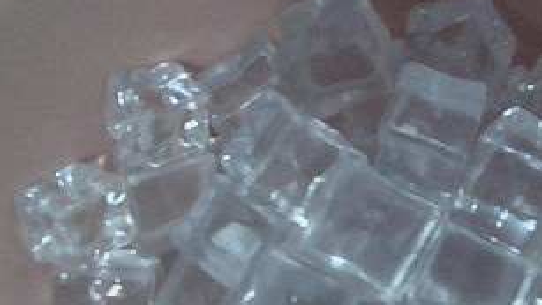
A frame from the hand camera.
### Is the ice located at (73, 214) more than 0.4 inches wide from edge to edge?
Yes

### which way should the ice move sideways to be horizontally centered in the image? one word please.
Right

